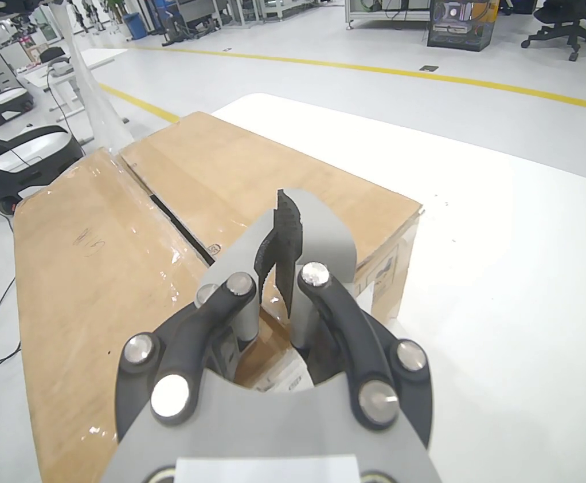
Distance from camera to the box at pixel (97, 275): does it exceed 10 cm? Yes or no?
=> yes
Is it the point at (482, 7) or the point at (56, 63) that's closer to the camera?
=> point at (56, 63)
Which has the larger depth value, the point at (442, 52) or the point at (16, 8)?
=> point at (442, 52)
